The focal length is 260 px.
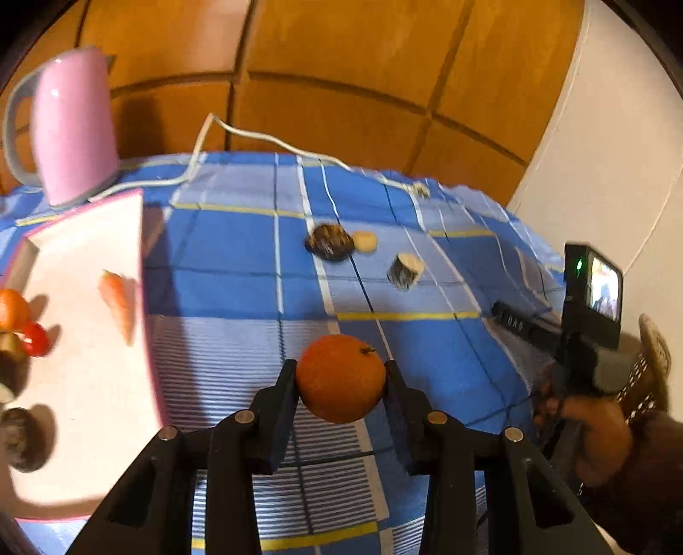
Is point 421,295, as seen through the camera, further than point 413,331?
Yes

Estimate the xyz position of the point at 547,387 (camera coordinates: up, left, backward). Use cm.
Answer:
(-8.4, -19.6, -17.8)

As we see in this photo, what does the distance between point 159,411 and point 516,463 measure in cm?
14.4

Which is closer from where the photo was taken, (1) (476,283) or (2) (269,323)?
(2) (269,323)

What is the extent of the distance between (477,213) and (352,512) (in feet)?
1.89

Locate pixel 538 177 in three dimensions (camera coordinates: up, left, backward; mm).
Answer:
(351, -583, -541)

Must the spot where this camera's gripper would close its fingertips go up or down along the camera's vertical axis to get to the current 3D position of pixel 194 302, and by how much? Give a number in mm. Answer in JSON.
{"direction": "up", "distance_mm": 31}

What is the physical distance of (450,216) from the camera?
0.38 m

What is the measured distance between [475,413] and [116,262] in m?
0.34

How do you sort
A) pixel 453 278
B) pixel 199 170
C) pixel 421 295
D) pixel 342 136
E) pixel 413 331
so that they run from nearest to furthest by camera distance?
pixel 413 331 → pixel 421 295 → pixel 453 278 → pixel 199 170 → pixel 342 136

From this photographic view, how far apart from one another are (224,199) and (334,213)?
0.14 meters

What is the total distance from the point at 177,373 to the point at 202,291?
0.07 meters

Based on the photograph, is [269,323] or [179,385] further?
[269,323]

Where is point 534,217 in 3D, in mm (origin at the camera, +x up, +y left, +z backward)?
(233, -569, -585)

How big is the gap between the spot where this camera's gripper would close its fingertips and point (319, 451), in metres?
0.05

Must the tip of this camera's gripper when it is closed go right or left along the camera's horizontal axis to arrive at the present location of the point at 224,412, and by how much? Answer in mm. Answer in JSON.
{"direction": "left", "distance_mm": 67}

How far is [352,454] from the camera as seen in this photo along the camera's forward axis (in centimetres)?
13.5

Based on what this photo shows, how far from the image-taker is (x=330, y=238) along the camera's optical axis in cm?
25.0

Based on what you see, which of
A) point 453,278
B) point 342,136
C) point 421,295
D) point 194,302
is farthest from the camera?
point 342,136

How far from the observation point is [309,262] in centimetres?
25.1

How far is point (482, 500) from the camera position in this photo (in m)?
0.12

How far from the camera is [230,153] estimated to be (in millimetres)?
389

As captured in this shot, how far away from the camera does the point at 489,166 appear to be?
55.1cm

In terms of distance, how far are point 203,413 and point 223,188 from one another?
0.956 ft

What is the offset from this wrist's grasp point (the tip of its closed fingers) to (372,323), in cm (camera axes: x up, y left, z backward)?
(1.3, -2.8, -8.5)

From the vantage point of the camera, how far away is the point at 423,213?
37.7 centimetres

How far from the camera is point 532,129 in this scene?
468 millimetres
